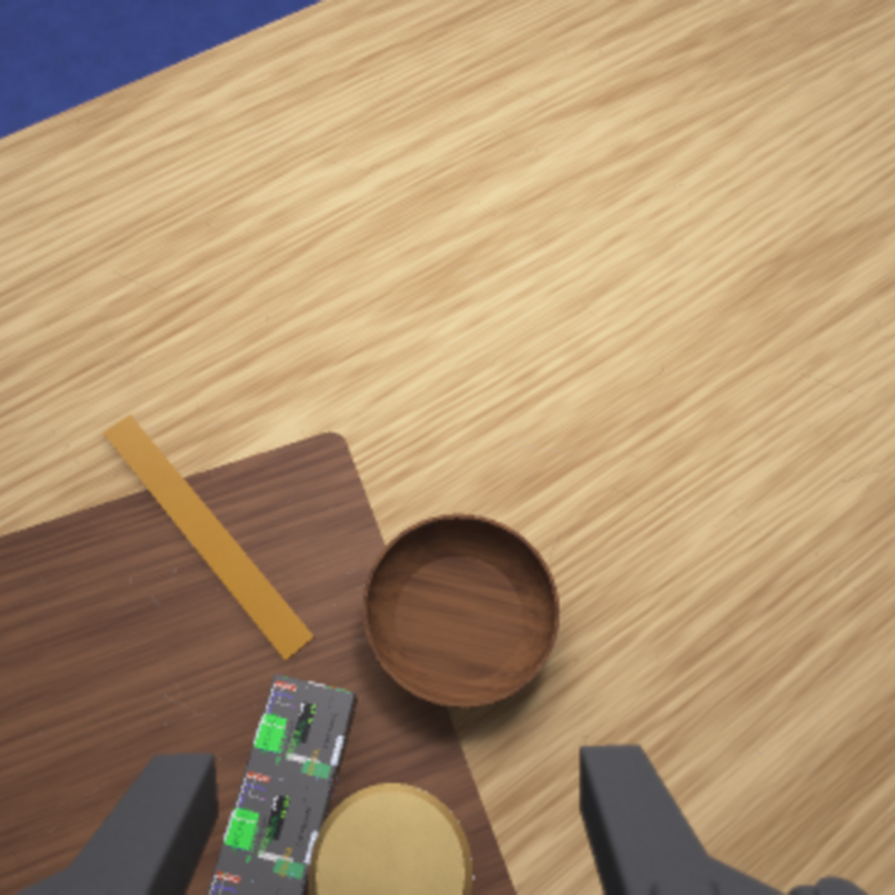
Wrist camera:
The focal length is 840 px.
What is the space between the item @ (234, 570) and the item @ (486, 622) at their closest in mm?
38 millimetres
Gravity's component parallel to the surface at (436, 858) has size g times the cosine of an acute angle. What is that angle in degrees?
90°
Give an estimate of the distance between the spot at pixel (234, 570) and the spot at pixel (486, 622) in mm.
166 millimetres
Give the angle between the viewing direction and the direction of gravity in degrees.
27°
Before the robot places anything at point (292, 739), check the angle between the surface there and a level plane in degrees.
0°
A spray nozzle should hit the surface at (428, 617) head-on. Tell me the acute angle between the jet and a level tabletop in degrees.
90°
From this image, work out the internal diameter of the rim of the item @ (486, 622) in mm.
115 millimetres
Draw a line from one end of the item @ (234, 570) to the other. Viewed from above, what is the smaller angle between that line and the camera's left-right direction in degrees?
48°
